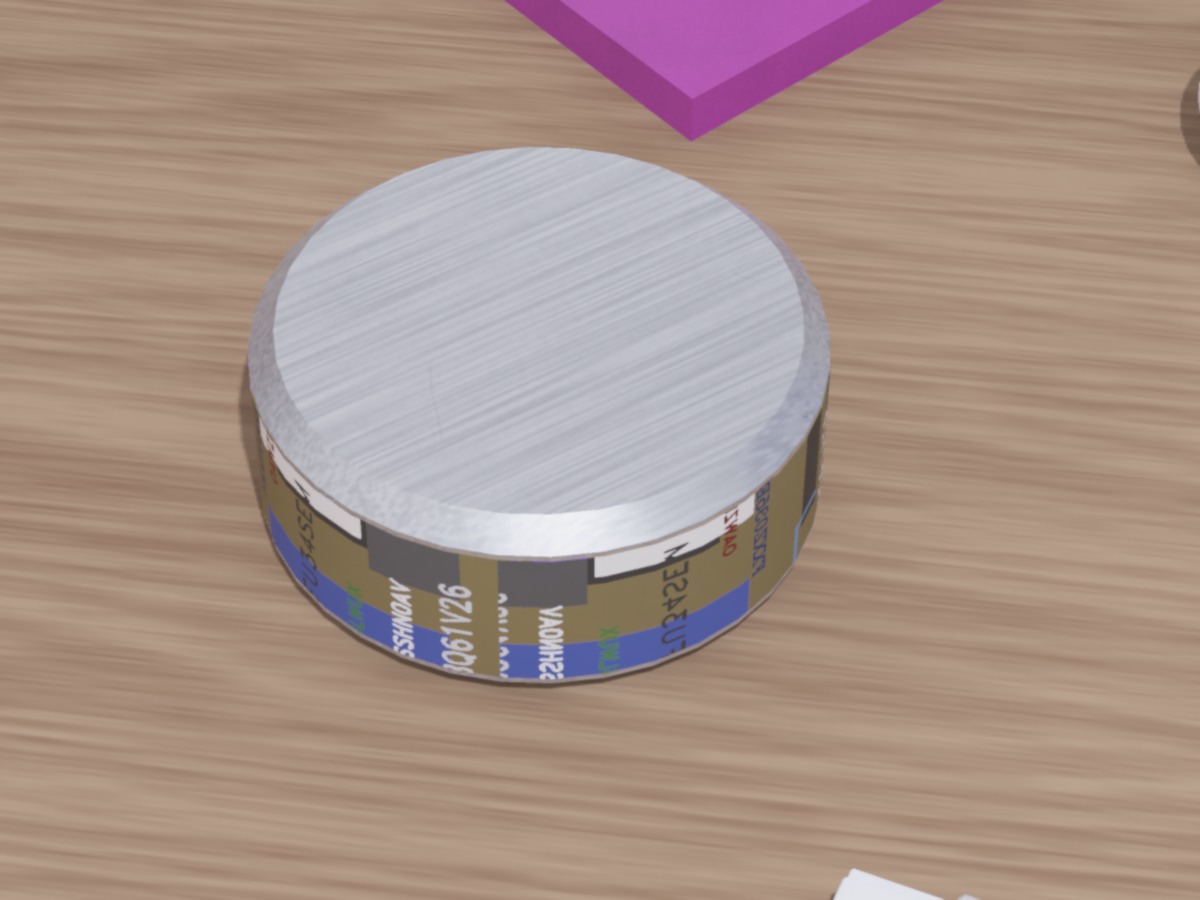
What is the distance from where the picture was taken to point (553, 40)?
0.57 m

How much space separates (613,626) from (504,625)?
1.5 centimetres

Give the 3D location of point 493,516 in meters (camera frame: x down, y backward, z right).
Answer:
(0.009, -0.439, -0.015)

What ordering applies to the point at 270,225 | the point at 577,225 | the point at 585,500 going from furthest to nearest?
the point at 270,225 → the point at 577,225 → the point at 585,500

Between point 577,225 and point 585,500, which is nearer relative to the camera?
point 585,500

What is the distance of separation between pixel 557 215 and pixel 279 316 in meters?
0.05

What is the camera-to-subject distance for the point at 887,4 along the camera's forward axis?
0.56m

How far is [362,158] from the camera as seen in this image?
1.783 feet

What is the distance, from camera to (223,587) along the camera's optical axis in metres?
0.48

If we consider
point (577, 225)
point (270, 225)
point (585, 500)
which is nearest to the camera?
point (585, 500)

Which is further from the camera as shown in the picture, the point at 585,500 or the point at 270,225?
the point at 270,225

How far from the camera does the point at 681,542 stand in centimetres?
44.4

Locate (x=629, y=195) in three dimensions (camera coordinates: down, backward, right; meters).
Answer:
(-0.038, -0.485, 0.004)

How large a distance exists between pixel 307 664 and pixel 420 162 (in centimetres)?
11.2

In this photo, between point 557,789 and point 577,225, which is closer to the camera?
point 557,789

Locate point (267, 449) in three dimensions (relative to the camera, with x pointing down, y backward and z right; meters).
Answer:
(0.000, -0.460, -0.048)

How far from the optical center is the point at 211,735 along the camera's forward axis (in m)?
0.46

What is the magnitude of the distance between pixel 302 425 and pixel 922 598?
96 mm

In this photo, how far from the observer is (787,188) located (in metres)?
0.54

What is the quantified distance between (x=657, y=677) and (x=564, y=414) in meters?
0.04

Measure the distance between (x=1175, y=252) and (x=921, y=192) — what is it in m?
0.04

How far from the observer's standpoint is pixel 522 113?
1.811 feet

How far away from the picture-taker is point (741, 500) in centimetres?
44.7
